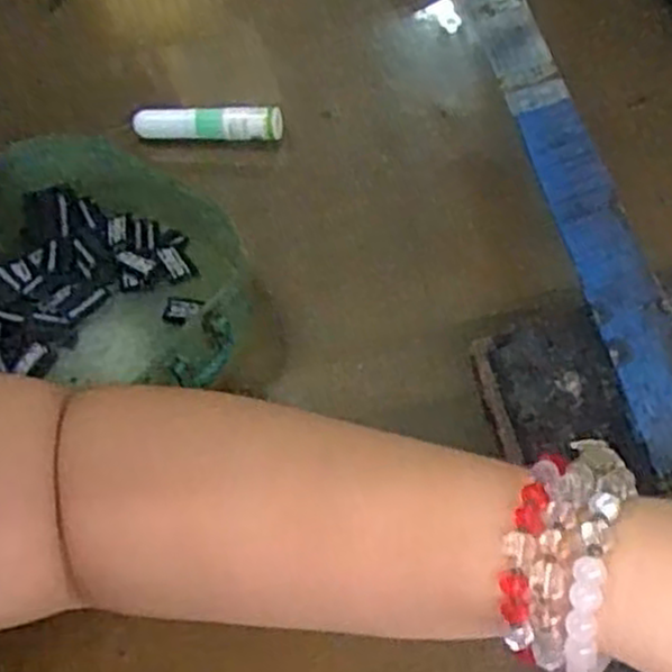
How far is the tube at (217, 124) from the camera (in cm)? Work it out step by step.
Endpoints: (131, 123), (283, 123)
True size ≈ 8.7 cm
Size in the image = 283 - 131 = 152 px
Focal length ≈ 870 px
Depth = focal length · true size / size in the image = 870 · 8.7 / 152 = 49.8 cm
